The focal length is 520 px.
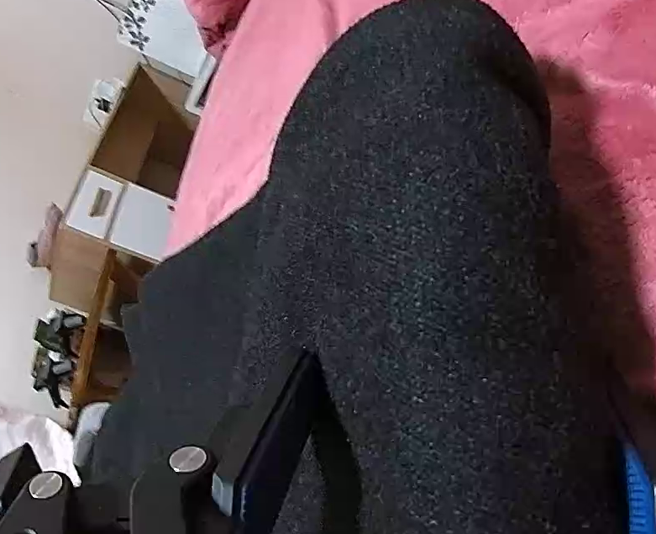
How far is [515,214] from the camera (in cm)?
8.8

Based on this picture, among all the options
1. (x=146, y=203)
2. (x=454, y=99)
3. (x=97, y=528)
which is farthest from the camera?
(x=146, y=203)

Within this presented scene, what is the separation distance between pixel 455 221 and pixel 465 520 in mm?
51

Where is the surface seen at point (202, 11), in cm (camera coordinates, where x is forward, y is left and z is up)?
(110.4, 32.9, 58.9)

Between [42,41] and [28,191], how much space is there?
27.62 inches

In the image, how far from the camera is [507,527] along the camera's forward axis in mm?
68

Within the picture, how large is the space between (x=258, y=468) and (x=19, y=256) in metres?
2.312

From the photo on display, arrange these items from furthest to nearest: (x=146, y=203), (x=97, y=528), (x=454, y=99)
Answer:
(x=146, y=203), (x=454, y=99), (x=97, y=528)

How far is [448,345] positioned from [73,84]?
2.643 meters

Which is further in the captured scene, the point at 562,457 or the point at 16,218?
the point at 16,218

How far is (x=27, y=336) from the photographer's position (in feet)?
5.993

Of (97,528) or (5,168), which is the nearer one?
(97,528)

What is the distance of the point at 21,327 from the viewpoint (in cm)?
183.0

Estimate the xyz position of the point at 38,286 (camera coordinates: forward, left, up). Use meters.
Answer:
(1.954, 1.249, -0.114)

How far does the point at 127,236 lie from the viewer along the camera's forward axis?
5.563 feet

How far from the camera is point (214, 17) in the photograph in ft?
3.660

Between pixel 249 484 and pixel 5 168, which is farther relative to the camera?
pixel 5 168

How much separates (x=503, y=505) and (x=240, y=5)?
4.092 feet

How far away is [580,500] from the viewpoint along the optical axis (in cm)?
6.8

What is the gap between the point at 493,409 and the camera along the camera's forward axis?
3.03 inches

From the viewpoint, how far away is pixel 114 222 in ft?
5.541

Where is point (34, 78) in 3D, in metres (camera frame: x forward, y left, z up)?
(2.171, 1.530, 0.858)

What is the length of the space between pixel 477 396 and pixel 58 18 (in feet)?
8.440
